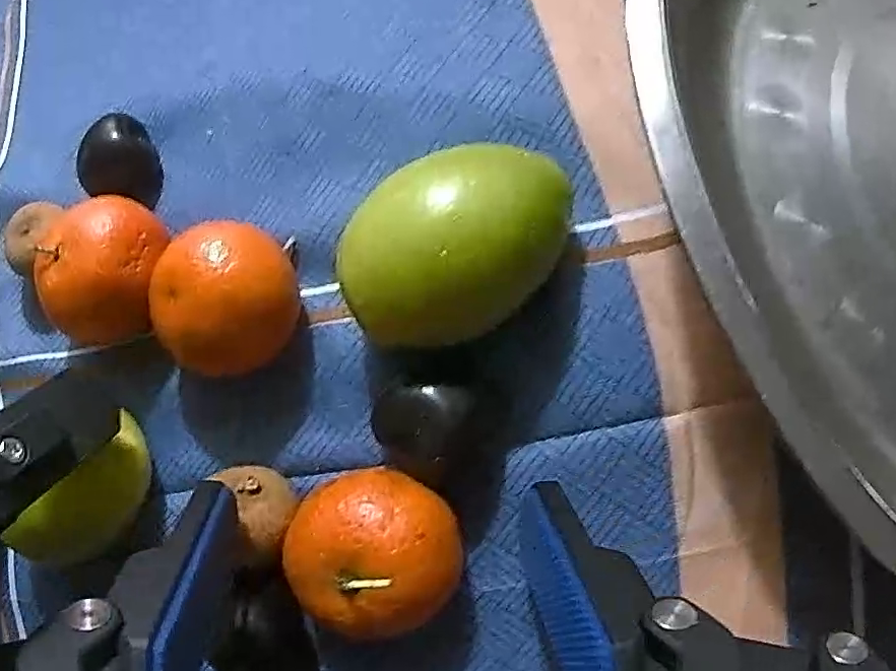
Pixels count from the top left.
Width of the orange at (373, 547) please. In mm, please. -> 36 mm
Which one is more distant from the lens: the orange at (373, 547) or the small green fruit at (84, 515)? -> The small green fruit
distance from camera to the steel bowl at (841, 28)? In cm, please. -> 12.8 cm
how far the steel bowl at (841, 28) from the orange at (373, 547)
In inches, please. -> 7.5 in
